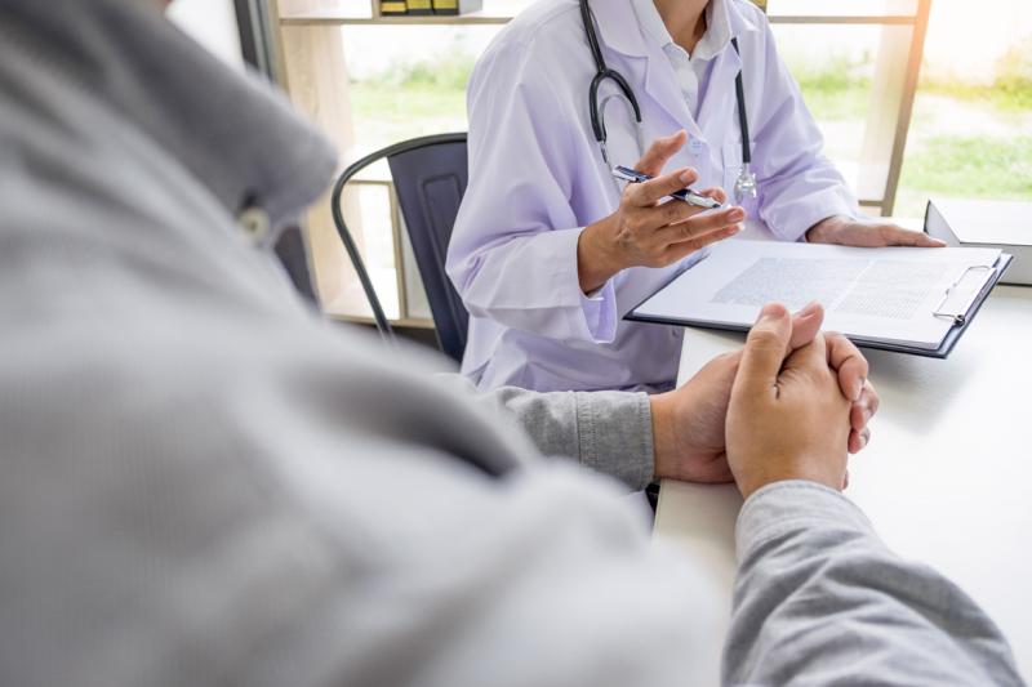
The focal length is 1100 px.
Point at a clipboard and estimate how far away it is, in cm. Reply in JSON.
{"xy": [944, 311], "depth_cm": 106.4}
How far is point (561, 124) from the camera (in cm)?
123.9
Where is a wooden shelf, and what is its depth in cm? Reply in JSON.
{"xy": [486, 18], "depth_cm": 195.6}
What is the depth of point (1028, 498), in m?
0.887
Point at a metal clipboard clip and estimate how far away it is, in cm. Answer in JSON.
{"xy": [966, 302], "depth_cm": 107.7}
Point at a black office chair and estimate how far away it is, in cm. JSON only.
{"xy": [425, 222], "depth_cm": 145.4}
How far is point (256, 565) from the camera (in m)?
0.465
